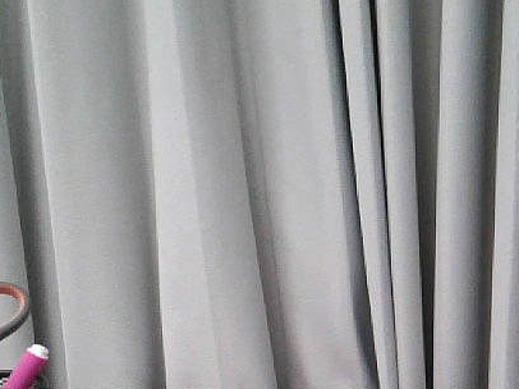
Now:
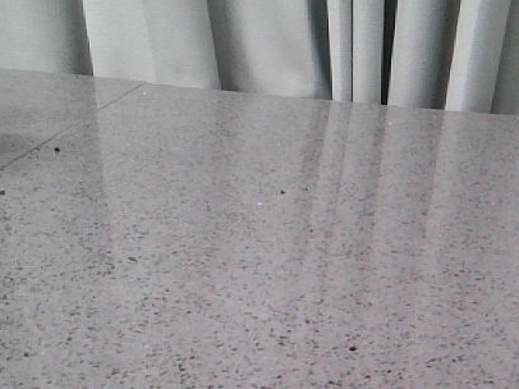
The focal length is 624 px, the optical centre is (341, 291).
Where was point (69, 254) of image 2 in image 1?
out of view
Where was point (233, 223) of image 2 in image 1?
out of view
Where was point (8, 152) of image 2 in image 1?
out of view
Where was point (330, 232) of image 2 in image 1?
out of view
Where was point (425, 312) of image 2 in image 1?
out of view
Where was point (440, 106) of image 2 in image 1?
out of view
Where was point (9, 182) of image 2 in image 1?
out of view
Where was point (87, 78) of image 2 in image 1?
out of view
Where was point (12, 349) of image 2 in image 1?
out of view
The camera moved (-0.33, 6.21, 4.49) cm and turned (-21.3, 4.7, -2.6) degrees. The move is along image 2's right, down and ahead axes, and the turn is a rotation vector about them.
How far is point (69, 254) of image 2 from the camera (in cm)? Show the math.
Same point in image 1: out of view, so can't triangulate
Depth ≈ 31.1 cm
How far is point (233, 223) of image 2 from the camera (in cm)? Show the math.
Same point in image 1: out of view, so can't triangulate
Depth ≈ 35.5 cm
